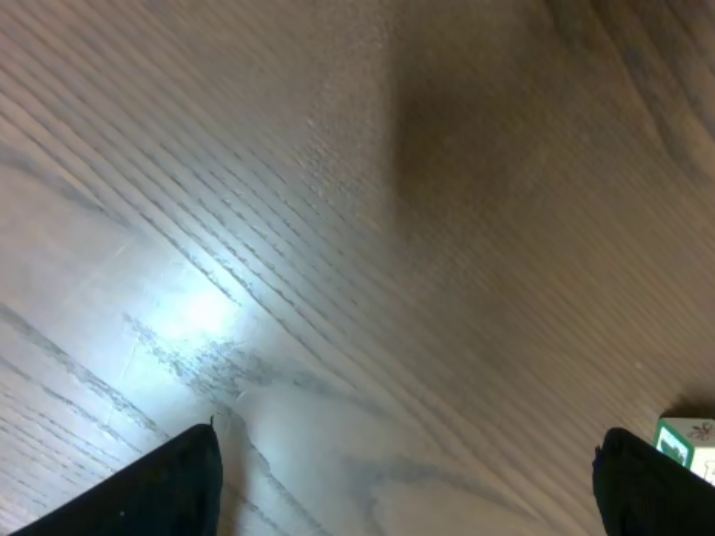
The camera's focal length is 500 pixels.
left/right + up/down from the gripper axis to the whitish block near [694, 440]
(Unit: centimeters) 14.1 cm right, 10.7 cm down
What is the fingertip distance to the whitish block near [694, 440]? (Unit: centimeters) 21.0 cm
